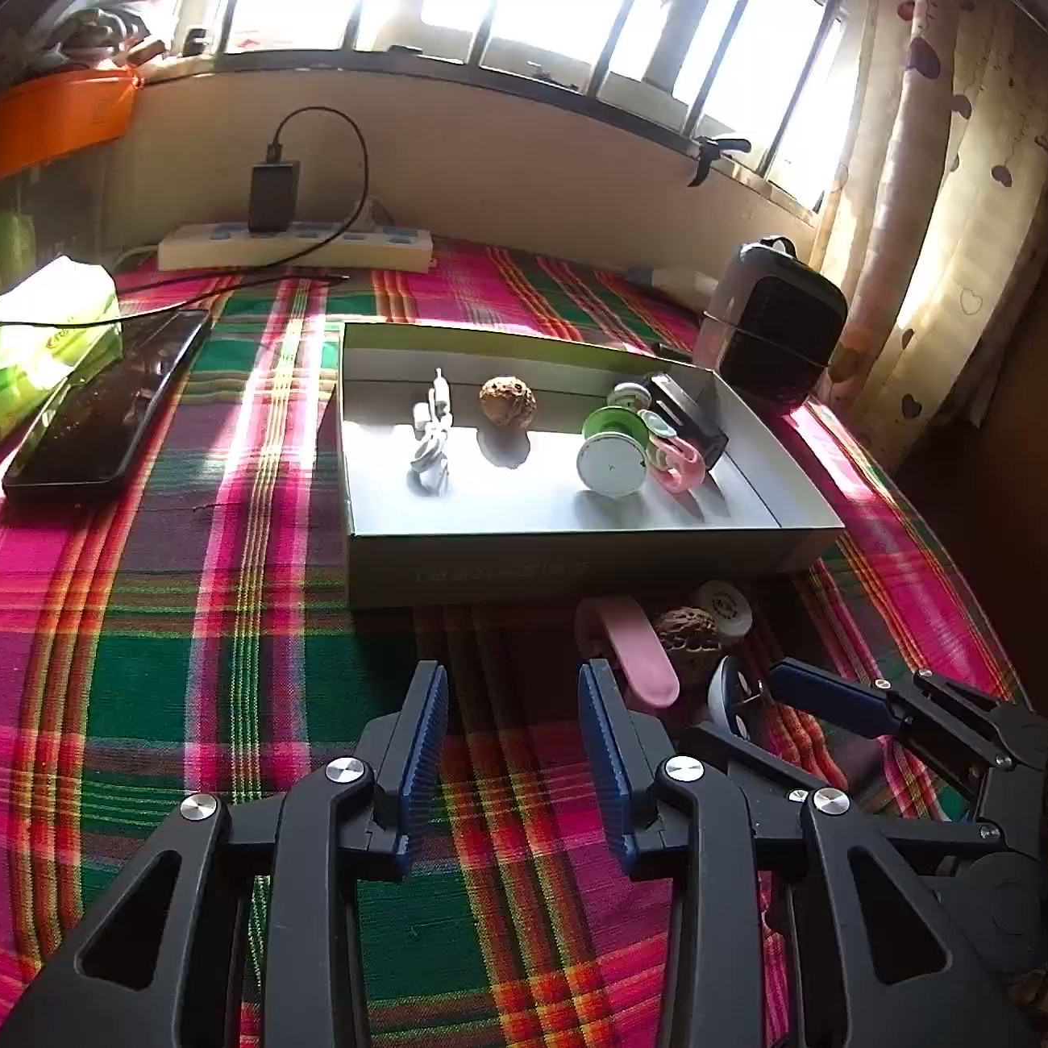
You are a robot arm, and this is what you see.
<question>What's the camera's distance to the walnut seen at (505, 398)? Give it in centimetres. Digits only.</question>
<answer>23.0</answer>
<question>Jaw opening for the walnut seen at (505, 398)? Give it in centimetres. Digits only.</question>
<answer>2.8</answer>
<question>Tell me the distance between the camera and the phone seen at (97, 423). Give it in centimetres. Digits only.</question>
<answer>16.7</answer>
